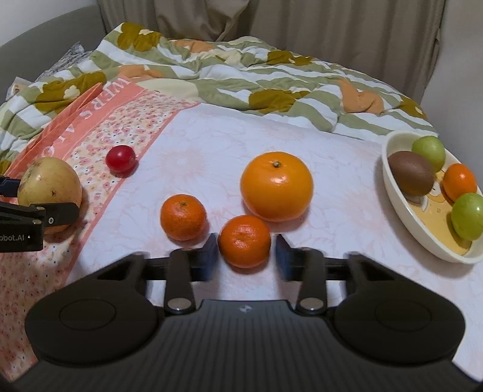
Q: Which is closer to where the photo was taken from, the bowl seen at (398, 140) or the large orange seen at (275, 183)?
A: large orange
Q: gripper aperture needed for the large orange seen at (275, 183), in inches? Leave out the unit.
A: 2.2
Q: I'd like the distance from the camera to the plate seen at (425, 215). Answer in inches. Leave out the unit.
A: 7.6
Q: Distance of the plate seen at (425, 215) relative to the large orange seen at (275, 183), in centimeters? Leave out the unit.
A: 18.8
